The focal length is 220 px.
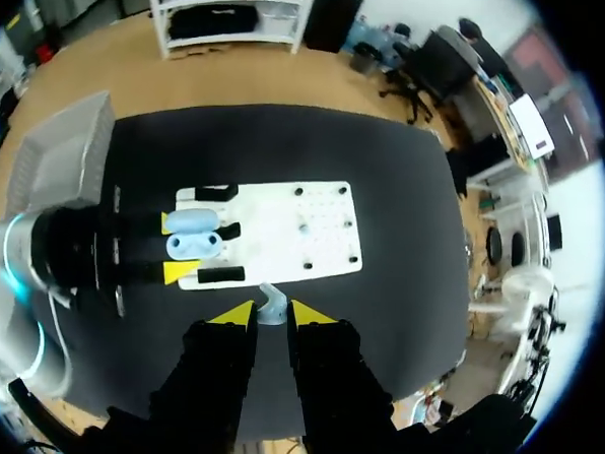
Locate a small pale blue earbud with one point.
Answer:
(270, 304)

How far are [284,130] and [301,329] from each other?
0.38 meters

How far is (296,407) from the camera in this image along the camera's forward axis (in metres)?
0.28

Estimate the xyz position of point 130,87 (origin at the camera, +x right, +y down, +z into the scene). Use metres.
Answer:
(-1.312, -1.112, 1.001)

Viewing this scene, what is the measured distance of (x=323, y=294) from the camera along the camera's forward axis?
33.5 centimetres

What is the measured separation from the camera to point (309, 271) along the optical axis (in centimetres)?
33.1

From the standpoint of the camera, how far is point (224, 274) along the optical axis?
0.913ft

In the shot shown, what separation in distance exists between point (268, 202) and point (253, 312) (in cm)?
25.6

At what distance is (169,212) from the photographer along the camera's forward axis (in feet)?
0.97

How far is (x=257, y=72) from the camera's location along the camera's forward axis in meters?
1.28

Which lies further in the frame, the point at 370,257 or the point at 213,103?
the point at 213,103

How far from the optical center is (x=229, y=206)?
31.8 centimetres

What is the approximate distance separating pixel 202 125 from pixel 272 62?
1.51 metres

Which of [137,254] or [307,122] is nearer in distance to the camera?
[137,254]

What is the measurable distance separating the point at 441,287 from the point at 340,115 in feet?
1.47

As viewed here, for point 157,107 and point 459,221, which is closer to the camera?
point 459,221

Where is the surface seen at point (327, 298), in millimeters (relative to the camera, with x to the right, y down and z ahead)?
(42, 115, 335)

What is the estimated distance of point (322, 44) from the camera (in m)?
1.44
